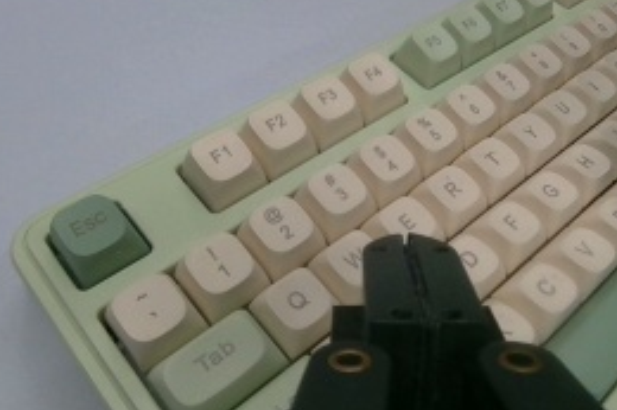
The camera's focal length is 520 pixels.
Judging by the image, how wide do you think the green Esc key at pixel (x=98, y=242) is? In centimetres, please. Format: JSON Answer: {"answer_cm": 1.9}
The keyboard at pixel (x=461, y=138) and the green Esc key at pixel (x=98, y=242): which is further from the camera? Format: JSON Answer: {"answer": "keyboard"}
